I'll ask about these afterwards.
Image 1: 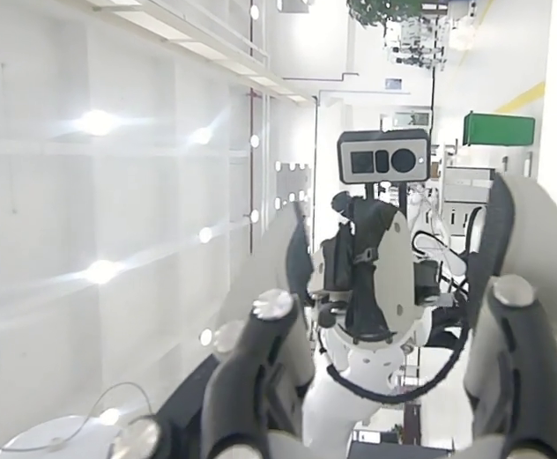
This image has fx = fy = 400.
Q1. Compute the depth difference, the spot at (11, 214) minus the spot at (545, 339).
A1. 17.8 ft.

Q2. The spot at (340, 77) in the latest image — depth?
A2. 22.6 ft.

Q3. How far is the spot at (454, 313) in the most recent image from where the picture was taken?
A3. 7.7 ft.

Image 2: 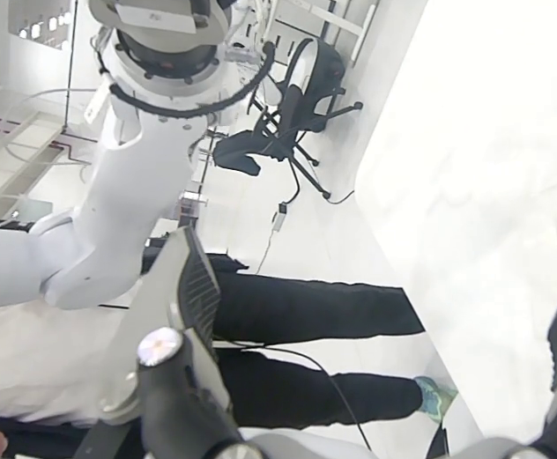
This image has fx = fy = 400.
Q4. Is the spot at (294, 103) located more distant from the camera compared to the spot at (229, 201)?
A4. No.

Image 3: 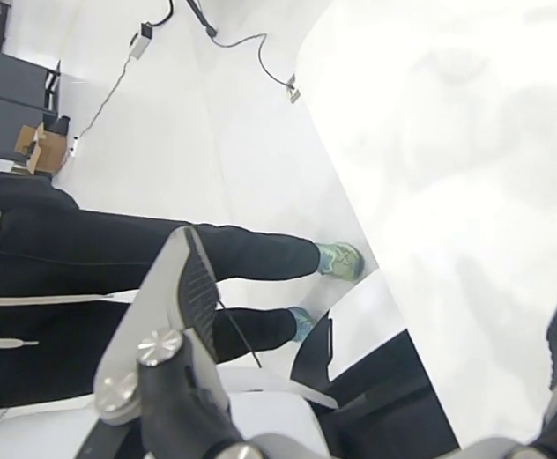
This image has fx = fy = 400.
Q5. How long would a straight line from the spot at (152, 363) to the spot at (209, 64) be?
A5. 8.3 ft.

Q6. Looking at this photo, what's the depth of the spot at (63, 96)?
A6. 16.6 ft.

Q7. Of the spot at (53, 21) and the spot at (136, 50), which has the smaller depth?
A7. The spot at (136, 50).

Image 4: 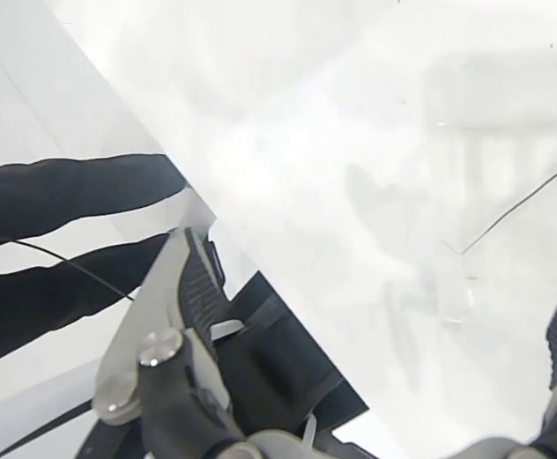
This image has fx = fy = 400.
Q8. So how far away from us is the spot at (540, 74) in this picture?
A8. 0.5 ft.

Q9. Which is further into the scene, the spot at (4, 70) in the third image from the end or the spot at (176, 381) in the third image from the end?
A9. The spot at (4, 70) in the third image from the end.

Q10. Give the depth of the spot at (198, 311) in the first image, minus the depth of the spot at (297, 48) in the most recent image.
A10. 22.6 ft.

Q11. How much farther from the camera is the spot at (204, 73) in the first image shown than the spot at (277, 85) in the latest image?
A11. 22.1 ft.

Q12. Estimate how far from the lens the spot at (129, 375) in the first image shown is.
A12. 20.9 ft.

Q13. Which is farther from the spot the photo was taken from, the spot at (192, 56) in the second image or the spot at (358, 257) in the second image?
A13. The spot at (358, 257) in the second image.

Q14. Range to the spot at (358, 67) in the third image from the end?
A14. 8.7 ft.

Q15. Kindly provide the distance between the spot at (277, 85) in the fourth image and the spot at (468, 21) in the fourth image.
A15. 0.4 ft.

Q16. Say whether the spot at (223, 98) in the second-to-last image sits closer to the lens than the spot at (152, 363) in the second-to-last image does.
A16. No.

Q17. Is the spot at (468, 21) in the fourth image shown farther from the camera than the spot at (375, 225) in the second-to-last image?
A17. No.

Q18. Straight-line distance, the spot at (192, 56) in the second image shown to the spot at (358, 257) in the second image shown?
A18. 6.3 ft.

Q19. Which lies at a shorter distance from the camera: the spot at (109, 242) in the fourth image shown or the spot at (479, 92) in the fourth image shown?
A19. The spot at (479, 92) in the fourth image shown.

